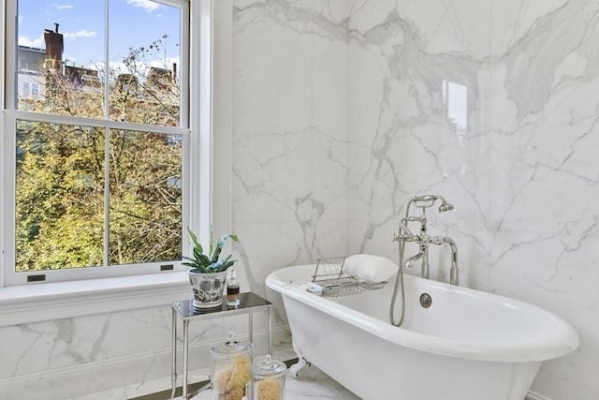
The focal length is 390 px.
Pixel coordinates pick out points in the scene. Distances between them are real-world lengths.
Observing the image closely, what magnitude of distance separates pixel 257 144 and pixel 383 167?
2.72 feet

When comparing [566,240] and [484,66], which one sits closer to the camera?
[566,240]

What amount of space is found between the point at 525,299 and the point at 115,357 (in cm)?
205

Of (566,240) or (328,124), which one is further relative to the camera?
(328,124)

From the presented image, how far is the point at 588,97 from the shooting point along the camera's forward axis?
157 centimetres

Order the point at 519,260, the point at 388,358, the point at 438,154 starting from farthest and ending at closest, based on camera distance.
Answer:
the point at 438,154 > the point at 519,260 > the point at 388,358

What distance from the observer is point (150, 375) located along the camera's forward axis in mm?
2111

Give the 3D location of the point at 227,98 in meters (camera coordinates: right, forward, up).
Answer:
(-0.43, 2.33, 0.61)

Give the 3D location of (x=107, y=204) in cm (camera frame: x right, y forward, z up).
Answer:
(-108, 218, -3)

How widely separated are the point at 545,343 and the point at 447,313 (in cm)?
68

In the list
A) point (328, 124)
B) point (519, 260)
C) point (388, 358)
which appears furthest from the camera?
point (328, 124)

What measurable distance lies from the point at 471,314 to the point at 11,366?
2137mm

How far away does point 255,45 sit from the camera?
8.09 feet

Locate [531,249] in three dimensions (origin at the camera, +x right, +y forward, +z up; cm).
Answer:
(105, 176, -22)

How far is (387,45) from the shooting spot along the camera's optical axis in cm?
251

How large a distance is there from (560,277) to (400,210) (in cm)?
94

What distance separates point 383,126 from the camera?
2541 mm

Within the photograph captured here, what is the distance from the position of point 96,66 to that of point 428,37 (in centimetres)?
190

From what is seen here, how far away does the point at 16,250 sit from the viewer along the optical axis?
6.47ft

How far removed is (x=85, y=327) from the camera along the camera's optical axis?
1954 millimetres

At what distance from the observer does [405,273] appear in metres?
2.37

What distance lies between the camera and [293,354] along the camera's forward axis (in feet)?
7.94
